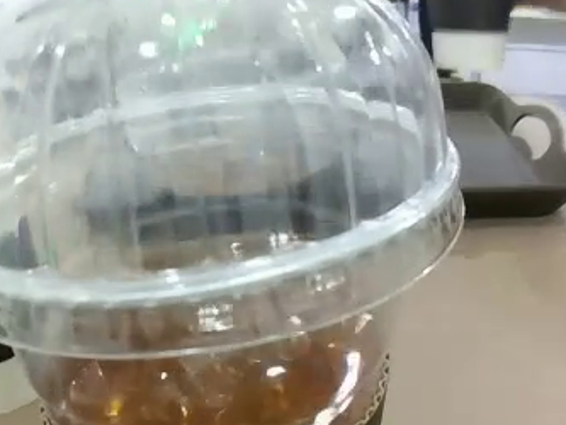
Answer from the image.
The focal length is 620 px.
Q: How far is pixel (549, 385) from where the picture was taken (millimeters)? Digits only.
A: 267
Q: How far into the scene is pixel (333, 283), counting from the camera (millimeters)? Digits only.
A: 78
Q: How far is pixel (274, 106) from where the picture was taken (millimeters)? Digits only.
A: 84
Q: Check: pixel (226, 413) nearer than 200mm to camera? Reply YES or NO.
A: YES
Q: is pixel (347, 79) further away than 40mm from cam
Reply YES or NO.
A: YES
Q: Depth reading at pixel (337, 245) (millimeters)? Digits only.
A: 79
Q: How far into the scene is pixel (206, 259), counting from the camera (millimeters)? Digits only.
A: 81
